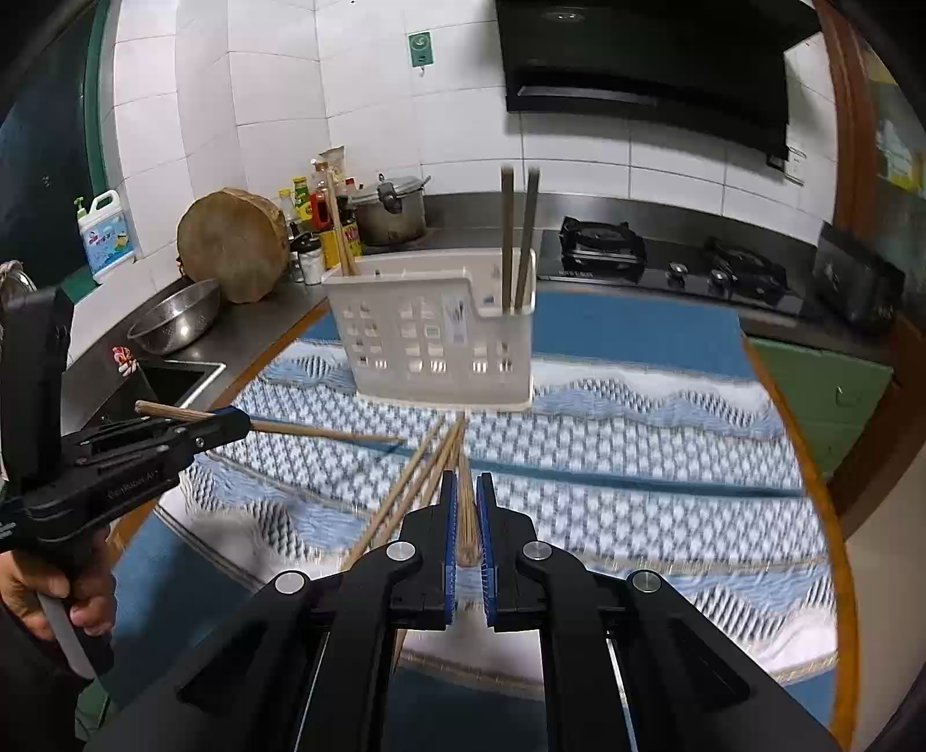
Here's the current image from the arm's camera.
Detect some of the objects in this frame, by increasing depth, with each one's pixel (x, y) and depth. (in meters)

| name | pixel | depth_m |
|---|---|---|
| blue patterned tablecloth | [649, 437] | 0.299 |
| white plastic basket | [425, 328] | 0.308 |
| metal bowl | [183, 317] | 0.578 |
| round wooden cutting board | [236, 238] | 0.649 |
| black gas stove | [602, 253] | 0.743 |
| metal cooking pot | [390, 210] | 0.823 |

